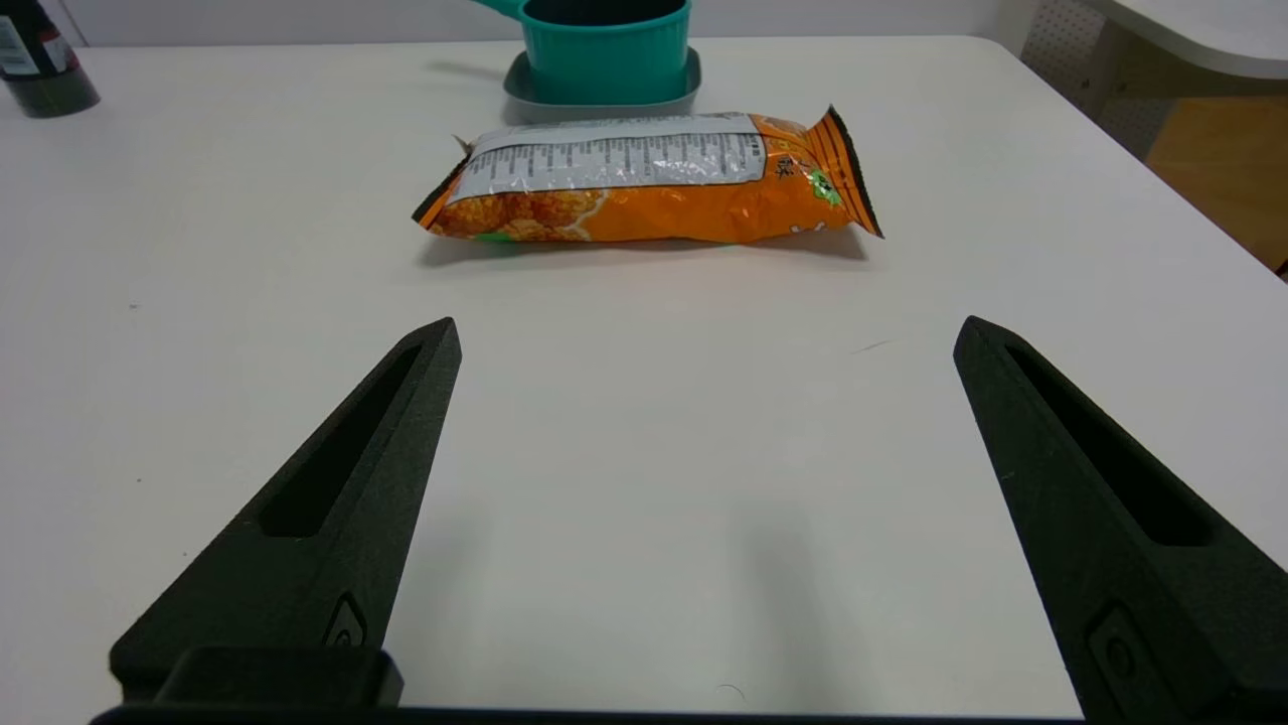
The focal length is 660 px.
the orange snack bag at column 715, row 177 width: 6.1 centimeters
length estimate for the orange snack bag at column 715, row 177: 21.6 centimeters
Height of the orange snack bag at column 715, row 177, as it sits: 5.1 centimeters
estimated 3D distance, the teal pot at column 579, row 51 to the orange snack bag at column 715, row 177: 15.0 centimeters
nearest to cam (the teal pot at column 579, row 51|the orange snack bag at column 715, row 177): the orange snack bag
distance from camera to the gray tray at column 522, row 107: 42.0 centimeters
